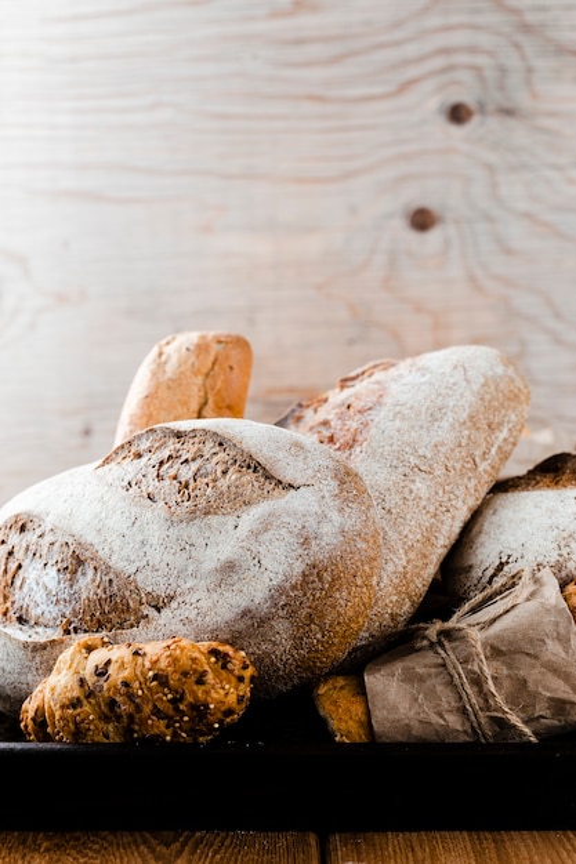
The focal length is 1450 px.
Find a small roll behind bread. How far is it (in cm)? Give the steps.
Pixel: (188, 381)
Endpoints: (119, 417), (250, 351)
Size in the image = sqrt((250 - 119)**2 + (417 - 351)**2) = 147 px
Physical size ~ 9.2 cm
Distance from the camera = focal length * physical size / size in the image = 1450 * 9.2 / 147 = 90.7 cm
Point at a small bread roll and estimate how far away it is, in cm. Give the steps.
Pixel: (140, 692)
Endpoints: (24, 703), (250, 681)
Size in the image = sqrt((250 - 24)**2 + (703 - 681)**2) = 227 px
Physical size ~ 10.1 cm
Distance from the camera = focal length * physical size / size in the image = 1450 * 10.1 / 227 = 64.5 cm
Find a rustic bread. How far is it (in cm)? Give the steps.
Pixel: (419, 458)
Endpoints: (352, 668), (446, 348)
Size in the image = sqrt((446 - 352)**2 + (668 - 348)**2) = 334 px
Physical size ~ 18.6 cm
Distance from the camera = focal length * physical size / size in the image = 1450 * 18.6 / 334 = 80.7 cm
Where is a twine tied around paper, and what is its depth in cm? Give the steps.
Pixel: (473, 636)
Endpoints: (474, 596), (482, 741)
Size in the image = sqrt((482 - 474)**2 + (741 - 596)**2) = 145 px
Physical size ~ 7.2 cm
Distance from the camera = focal length * physical size / size in the image = 1450 * 7.2 / 145 = 72.0 cm
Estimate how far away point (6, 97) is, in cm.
120.5
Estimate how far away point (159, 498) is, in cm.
73.9
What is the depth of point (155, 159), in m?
1.192
